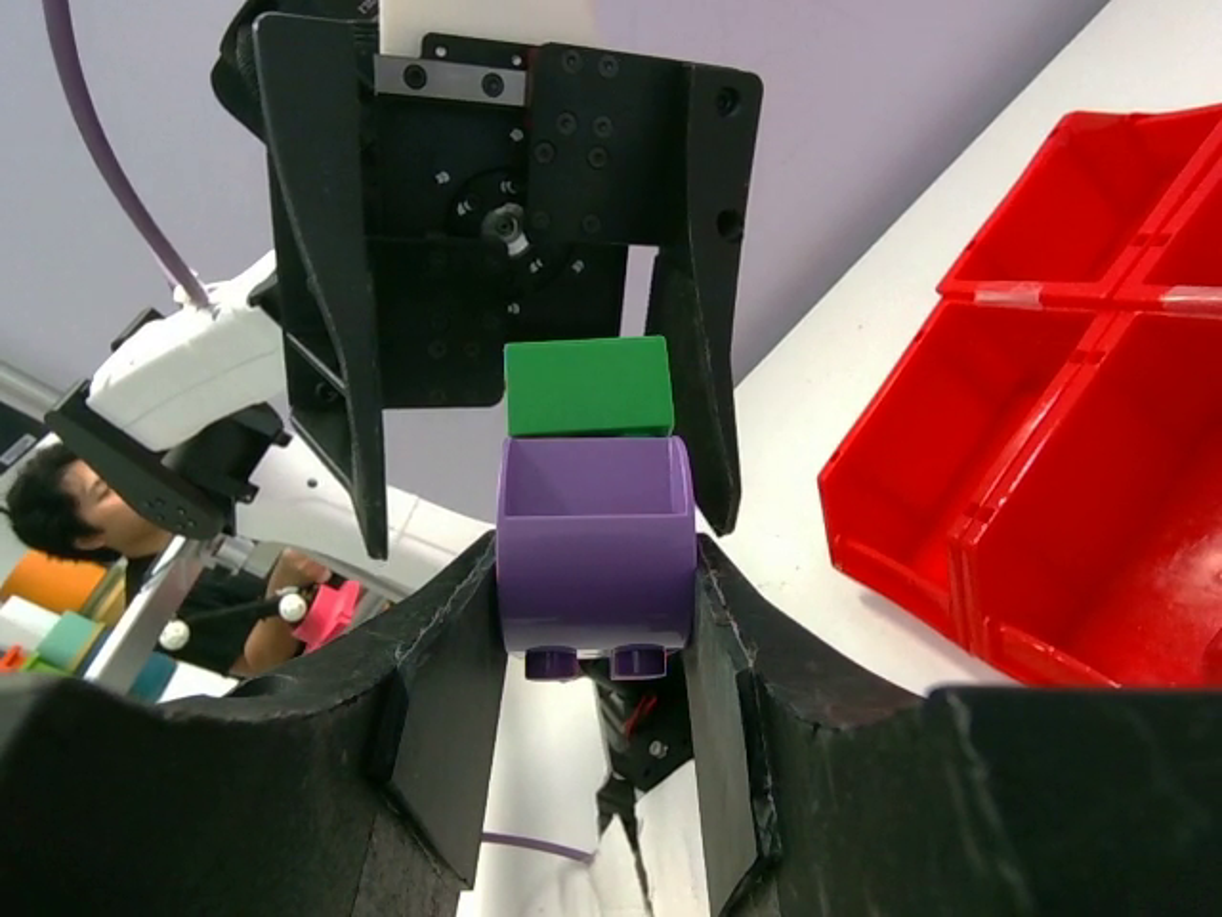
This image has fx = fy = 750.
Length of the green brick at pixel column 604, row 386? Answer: approx. 3.1 cm
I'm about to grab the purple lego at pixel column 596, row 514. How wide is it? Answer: approx. 3.3 cm
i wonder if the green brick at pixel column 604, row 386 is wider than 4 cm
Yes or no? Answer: no
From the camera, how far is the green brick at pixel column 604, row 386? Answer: approx. 14.5 cm
